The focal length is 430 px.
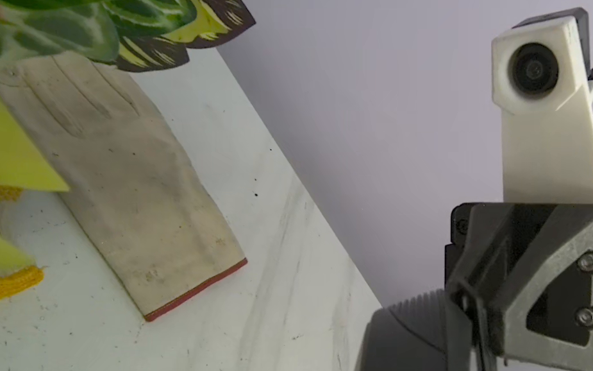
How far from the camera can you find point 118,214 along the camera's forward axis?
41.1 centimetres

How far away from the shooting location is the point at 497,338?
0.394 feet

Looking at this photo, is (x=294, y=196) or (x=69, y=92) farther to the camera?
(x=294, y=196)

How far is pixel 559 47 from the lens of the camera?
0.160 metres

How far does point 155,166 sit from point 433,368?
0.411m

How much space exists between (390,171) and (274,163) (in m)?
0.180

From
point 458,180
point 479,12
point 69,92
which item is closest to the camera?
point 69,92

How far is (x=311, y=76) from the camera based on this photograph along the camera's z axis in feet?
2.361

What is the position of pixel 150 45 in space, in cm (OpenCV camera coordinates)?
(-6.2, -5.8, 23.1)

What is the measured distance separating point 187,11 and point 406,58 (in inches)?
19.97

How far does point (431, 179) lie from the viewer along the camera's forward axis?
0.667m

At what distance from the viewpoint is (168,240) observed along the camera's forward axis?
1.410 ft

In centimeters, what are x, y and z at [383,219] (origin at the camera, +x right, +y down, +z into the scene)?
(14.7, 5.3, 71.1)

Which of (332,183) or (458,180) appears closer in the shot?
(458,180)

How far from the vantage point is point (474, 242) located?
0.162 metres

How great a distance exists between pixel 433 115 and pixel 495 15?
0.505 feet

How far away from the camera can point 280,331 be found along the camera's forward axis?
0.482m
